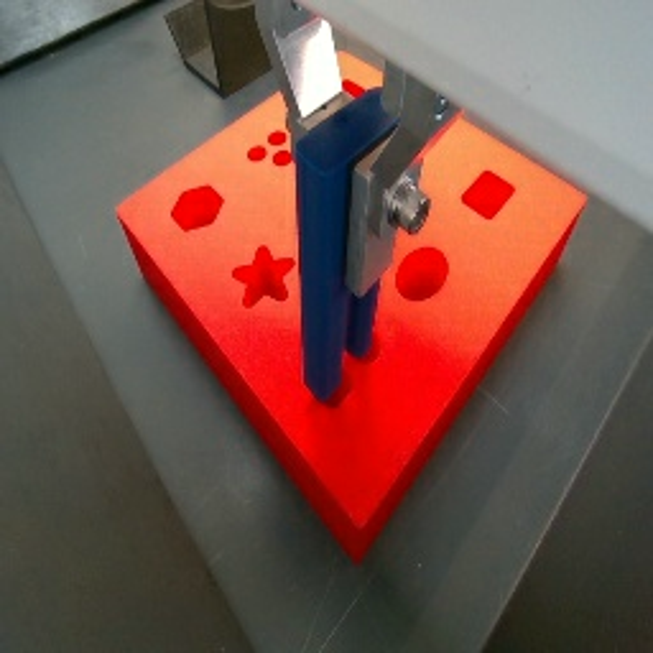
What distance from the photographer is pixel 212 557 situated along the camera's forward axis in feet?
0.710

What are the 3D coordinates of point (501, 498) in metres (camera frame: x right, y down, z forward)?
(0.103, 0.072, 0.225)

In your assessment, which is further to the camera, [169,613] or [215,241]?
[215,241]

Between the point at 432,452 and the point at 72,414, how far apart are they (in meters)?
0.208

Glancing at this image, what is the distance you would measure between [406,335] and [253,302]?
0.303 ft

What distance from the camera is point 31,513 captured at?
0.172m

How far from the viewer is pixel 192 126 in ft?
1.340

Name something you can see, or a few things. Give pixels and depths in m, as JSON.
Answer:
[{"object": "board", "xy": [498, 294], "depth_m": 0.230}]

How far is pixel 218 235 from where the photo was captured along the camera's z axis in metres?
0.259

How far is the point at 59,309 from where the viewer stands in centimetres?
28.1

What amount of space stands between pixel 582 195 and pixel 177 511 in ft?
0.984

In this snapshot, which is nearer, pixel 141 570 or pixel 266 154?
pixel 141 570

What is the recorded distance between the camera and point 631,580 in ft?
0.485

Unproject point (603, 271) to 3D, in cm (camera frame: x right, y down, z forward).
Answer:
(21.6, -3.3, 30.0)

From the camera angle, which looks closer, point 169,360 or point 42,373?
point 42,373

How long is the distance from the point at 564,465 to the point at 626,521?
64 millimetres

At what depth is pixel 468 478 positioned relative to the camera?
23.1 centimetres

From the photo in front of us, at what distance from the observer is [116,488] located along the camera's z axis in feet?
0.683
